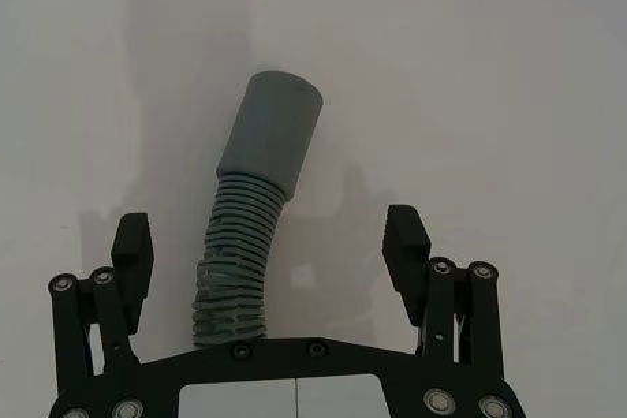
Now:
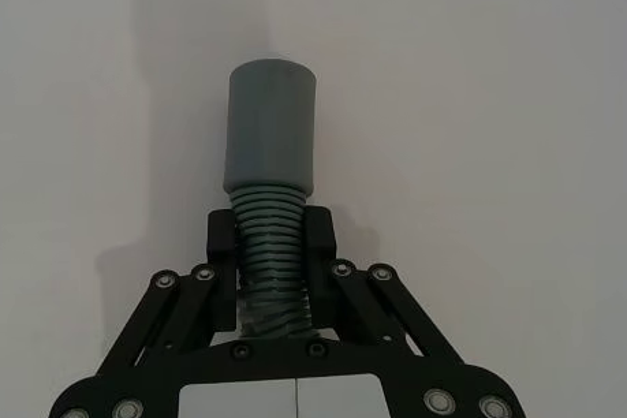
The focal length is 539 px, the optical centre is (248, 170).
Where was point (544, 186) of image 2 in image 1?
[510, 197]
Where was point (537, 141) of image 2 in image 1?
[504, 158]
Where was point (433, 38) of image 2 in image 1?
[413, 65]
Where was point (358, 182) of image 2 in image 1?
[345, 191]
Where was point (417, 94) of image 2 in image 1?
[398, 114]
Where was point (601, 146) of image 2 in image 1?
[561, 164]
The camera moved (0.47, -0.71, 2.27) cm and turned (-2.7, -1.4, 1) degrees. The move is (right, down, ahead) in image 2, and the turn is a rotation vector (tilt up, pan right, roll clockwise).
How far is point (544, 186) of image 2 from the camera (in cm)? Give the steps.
In image 1: (510, 197)
Lens distortion: small
Corrected for the turn = (510, 197) rotated by (2.7, 1.4, -1) degrees = (526, 167)
Disparity in y = 167 − 186 = -19 px
Pixels from centre = 167 − 170 = -3 px
Depth = (focal length × move down − pixels from centre × move ahead) ÷ disparity = (539 × (-0.71) − (-3) × 2.27) ÷ (-19) = (-382.69 − (-6.81)) ÷ (-19) = -375.88 ÷ (-19) = 19.8 cm
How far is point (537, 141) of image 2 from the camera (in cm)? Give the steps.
In image 1: (504, 158)
Lens distortion: small
Corrected for the turn = (504, 158) rotated by (2.7, 1.4, -1) degrees = (520, 128)
Disparity in x = 520 − 537 = -17 px
Pixels from centre = 520 − 248 = 272 px
Depth = (focal length × move right − pixels from centre × move ahead) ÷ disparity = (539 × 0.47 − 272 × 2.27) ÷ (-17) = (253.33 − 617.44) ÷ (-17) = -364.11 ÷ (-17) = 21.4 cm
